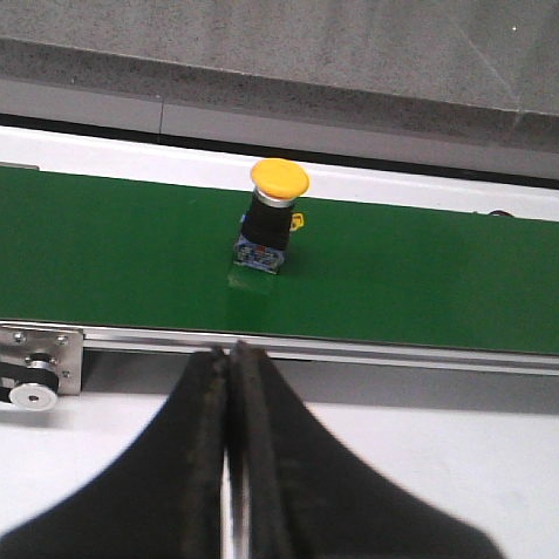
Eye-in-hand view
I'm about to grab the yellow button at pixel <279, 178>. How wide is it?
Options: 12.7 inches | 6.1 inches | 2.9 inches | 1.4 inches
1.4 inches
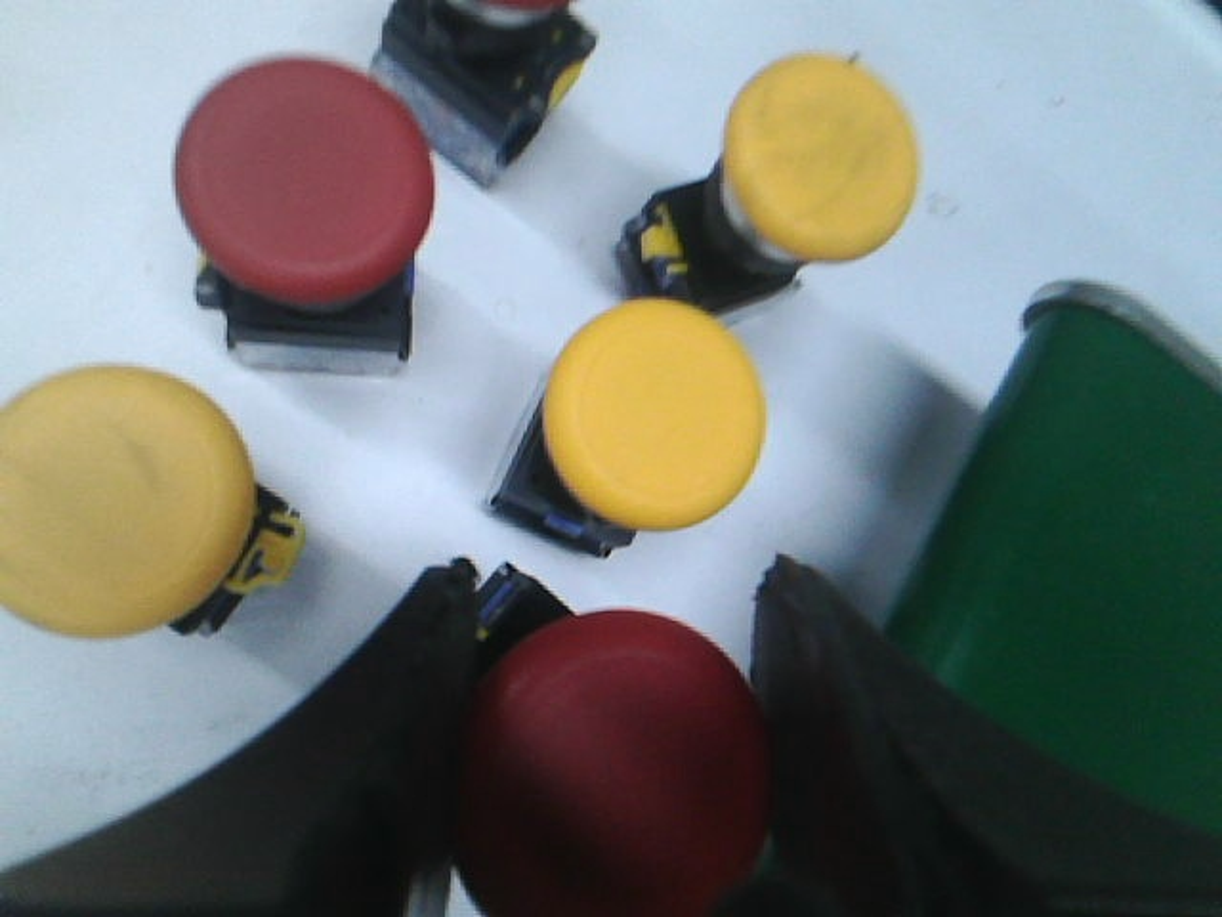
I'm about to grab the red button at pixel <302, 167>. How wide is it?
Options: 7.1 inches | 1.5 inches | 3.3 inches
1.5 inches
